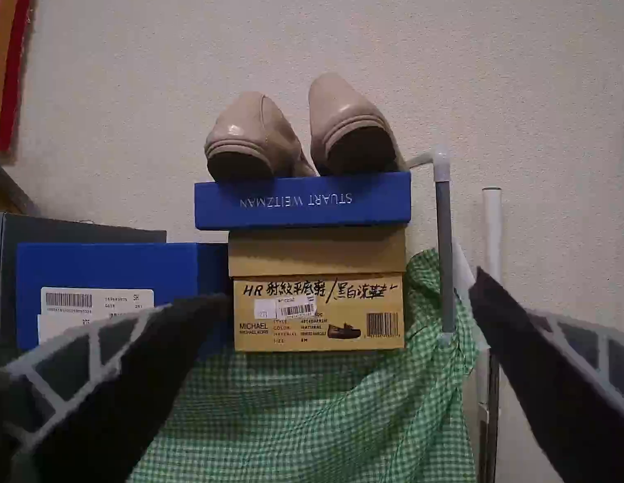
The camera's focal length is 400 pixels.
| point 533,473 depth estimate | 635 mm |
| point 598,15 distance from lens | 598 mm |
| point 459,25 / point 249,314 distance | 595 mm |
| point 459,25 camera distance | 619 mm |
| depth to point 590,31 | 602 mm |
